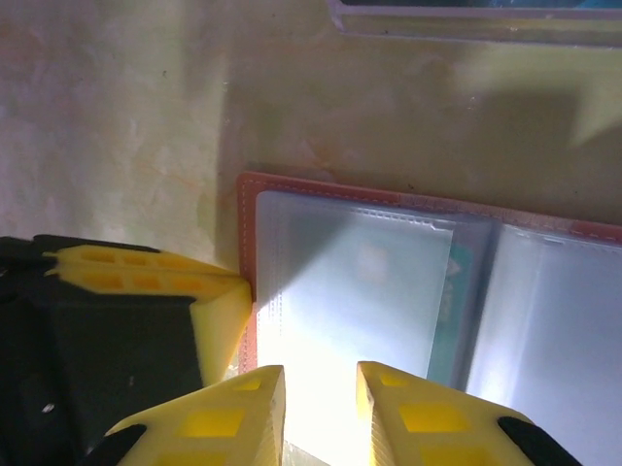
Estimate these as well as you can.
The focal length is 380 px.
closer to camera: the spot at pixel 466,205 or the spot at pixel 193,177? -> the spot at pixel 466,205
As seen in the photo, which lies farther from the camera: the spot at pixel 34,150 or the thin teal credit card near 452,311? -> the spot at pixel 34,150
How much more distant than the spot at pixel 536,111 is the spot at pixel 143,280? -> 0.022 m
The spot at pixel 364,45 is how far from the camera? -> 0.106 m
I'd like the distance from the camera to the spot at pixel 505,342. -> 0.097 m
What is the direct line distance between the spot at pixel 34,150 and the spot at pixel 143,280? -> 0.136 m
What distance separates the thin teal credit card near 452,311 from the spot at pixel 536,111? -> 0.055 m
